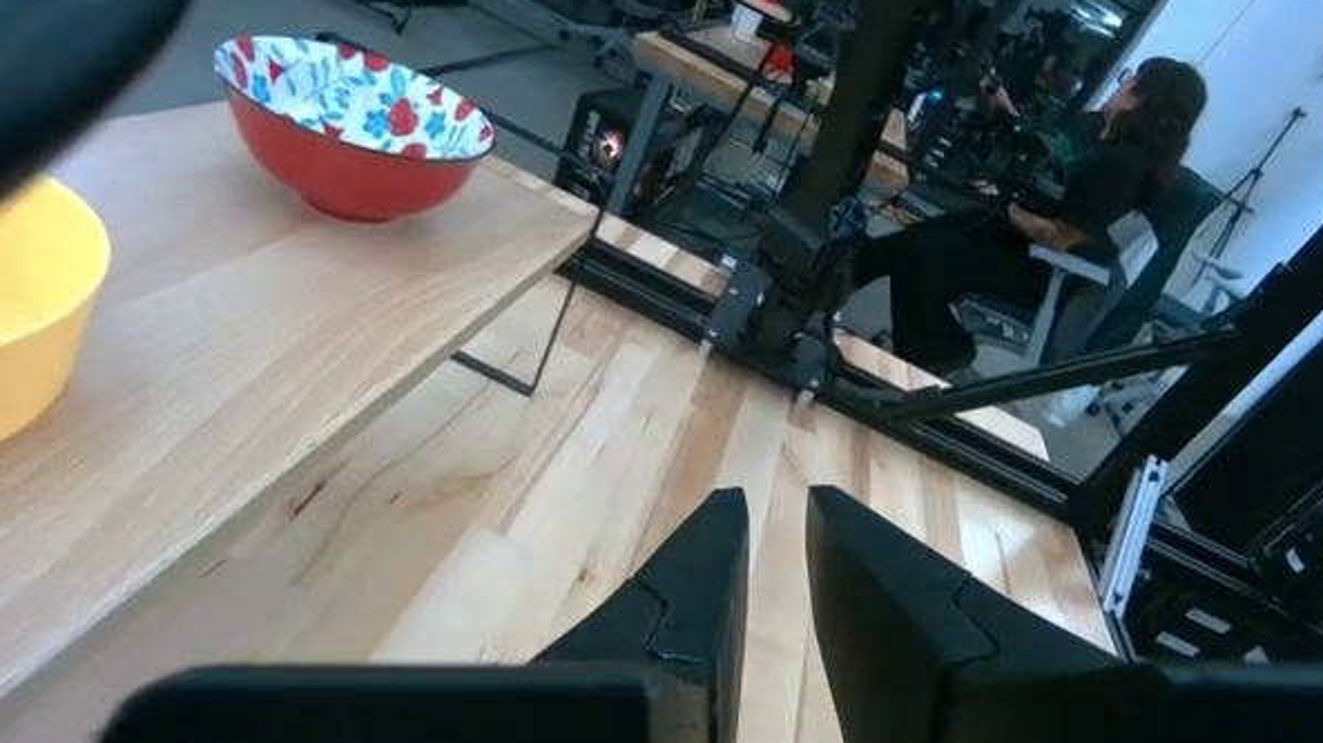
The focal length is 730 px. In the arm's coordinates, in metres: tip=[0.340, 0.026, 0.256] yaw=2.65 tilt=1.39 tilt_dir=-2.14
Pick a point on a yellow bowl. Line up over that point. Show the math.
Yellow bowl: pixel (54, 253)
Going straight down, the gripper lands: below the picture
Offset right in the picture ≈ -0.190 m
Offset up in the picture ≈ 0.116 m
Picture right, in the arm's axes = (cos(yaw), sin(yaw)) = (cos(2.65), sin(2.65)) = (-0.882, 0.472)
Picture up, in the arm's axes = (-sin(yaw), cos(yaw)) = (-0.472, -0.882)
Move = offset right × picture right + offset up × picture up = -0.190 × (-0.882, 0.472) + 0.116 × (-0.472, -0.882) = (0.113, -0.192) m
New position = tip + move = (0.340, 0.026) + (0.113, -0.192) = (0.453, -0.166) m
Distance to move = √(0.113² + (-0.192)²) = 0.223 m
Lined up before the move (within 0.02 m)? 0.223 ≥ 0.02, so no
